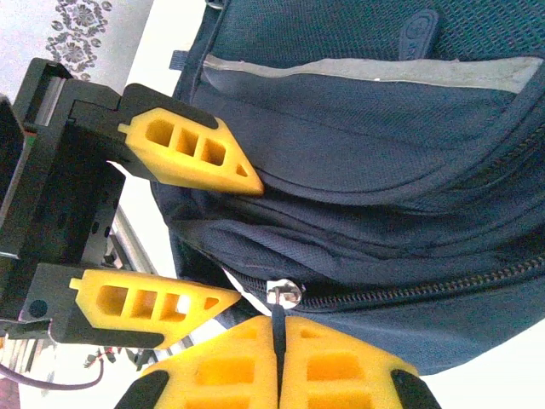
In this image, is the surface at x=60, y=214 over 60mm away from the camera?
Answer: yep
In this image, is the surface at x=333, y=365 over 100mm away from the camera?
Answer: nope
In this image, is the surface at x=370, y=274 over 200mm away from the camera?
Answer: nope
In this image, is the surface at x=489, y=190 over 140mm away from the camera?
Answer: nope
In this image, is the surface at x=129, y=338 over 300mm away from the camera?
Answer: nope
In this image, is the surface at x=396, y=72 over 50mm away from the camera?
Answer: yep
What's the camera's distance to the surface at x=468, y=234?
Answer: 97mm, roughly.
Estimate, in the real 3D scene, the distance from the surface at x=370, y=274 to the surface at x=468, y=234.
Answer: The distance is about 31mm.
